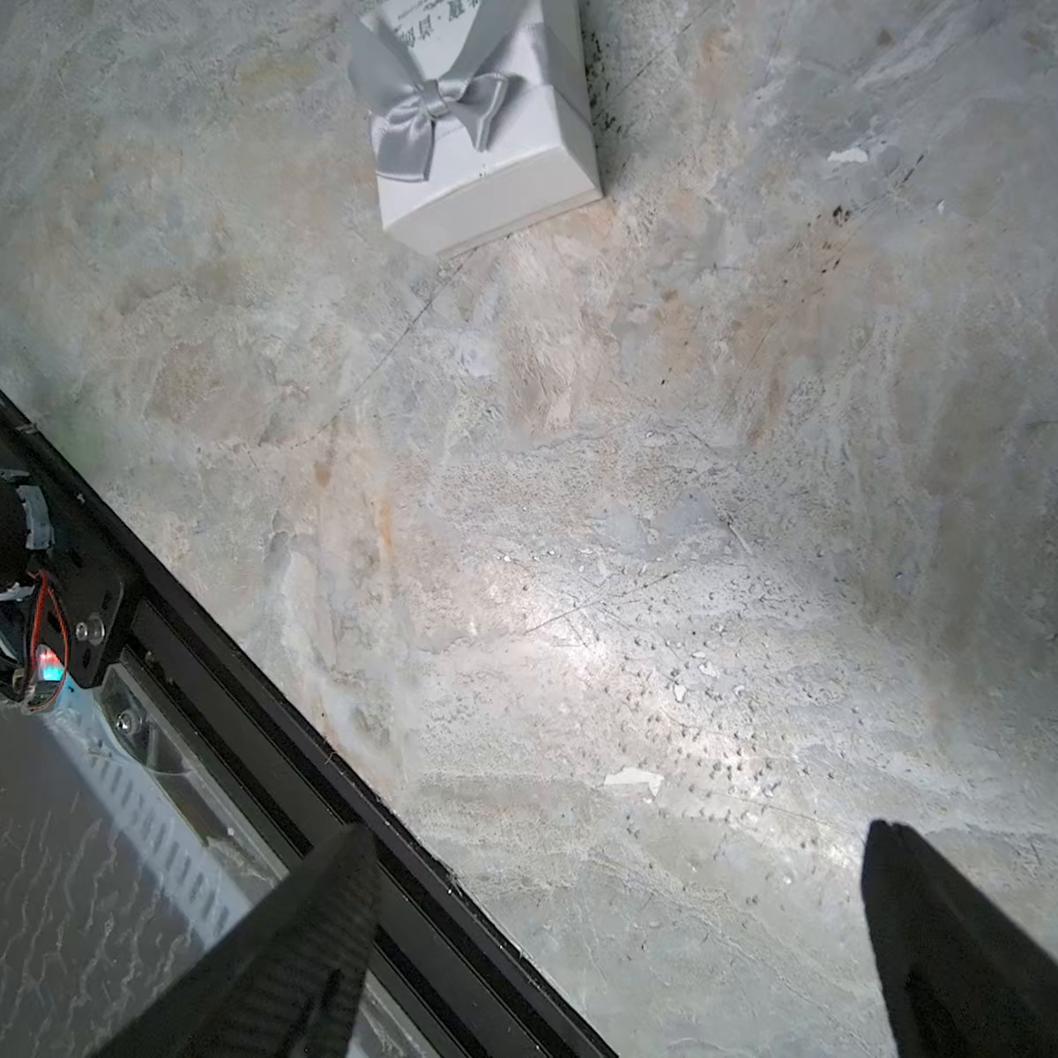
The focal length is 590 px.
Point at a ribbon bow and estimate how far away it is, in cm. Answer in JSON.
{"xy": [413, 100], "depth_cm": 21.3}
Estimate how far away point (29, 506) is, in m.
0.322
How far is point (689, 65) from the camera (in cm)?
20.6
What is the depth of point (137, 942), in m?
0.310
